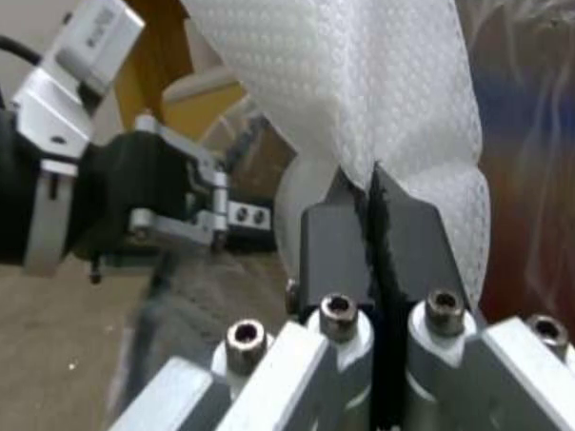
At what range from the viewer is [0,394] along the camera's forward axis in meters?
1.207

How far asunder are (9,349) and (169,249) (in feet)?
4.736

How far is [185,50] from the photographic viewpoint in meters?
1.655

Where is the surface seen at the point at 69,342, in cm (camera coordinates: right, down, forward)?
(-58.5, 25.6, 130.6)

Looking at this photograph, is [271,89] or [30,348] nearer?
[271,89]

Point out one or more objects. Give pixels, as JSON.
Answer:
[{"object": "wooden shelf", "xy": [147, 44]}]

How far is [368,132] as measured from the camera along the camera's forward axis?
0.447ft

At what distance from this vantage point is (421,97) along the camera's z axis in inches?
5.87

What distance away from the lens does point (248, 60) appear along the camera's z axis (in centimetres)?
14.5

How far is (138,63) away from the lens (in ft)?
4.683

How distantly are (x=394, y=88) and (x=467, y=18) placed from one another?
9.1cm

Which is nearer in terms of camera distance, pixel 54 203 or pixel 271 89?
pixel 271 89

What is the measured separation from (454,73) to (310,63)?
54mm

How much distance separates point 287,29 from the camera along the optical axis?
13.7 centimetres

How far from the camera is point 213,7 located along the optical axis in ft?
0.480

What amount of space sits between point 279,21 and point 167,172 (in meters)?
0.077

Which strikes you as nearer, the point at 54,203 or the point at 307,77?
the point at 307,77

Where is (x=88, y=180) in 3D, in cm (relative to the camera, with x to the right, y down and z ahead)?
(-7.7, -1.0, 18.6)
